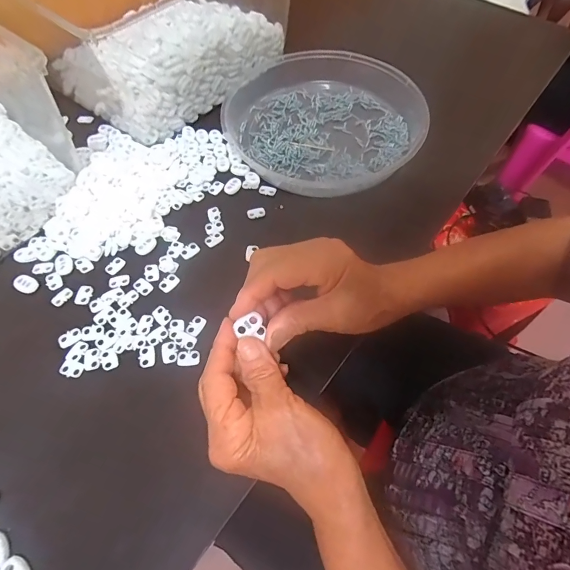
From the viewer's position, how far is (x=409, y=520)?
12.87 inches

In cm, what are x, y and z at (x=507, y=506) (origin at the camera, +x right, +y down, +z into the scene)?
(15.2, 15.1, 24.7)

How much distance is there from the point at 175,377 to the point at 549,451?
0.28 metres

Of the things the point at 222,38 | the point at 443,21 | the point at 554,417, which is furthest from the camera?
the point at 443,21

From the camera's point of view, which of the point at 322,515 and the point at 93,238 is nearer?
the point at 322,515

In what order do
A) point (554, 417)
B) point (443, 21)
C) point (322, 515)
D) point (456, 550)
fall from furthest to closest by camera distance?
point (443, 21) > point (456, 550) > point (554, 417) > point (322, 515)

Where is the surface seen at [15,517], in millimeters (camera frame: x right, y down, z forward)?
(-187, 162, 268)

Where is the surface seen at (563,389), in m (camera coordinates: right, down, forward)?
(0.194, 0.073, 0.249)

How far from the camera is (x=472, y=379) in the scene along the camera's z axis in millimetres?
385

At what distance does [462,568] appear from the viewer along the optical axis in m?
0.27

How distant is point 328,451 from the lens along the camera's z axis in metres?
0.21

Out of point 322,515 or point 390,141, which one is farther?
point 390,141

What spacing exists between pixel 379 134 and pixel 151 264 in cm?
30.8

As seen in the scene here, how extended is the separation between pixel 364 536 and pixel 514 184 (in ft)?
3.42

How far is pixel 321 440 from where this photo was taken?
0.702ft

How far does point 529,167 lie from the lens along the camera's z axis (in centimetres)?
92.3

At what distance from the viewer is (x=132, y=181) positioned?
0.40m

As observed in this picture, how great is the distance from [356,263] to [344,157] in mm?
227

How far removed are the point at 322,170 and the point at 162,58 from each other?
0.21 metres

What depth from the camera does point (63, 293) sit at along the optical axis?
13.87 inches

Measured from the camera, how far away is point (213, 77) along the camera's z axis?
0.45 meters

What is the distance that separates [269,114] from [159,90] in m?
0.14
